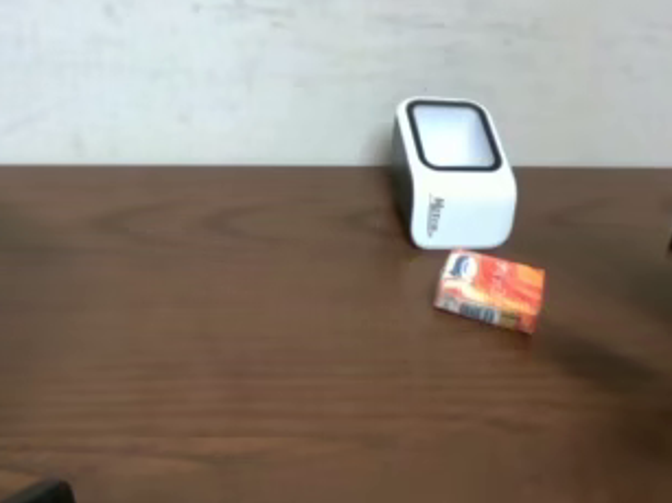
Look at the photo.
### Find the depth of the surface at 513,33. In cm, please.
Looks like 64.7 cm.

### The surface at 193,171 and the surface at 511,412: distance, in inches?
Approximately 14.4 in.

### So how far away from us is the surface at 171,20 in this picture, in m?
About 0.601 m.

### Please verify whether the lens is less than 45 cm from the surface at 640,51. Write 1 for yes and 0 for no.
0

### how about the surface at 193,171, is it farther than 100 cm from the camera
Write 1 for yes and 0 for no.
0

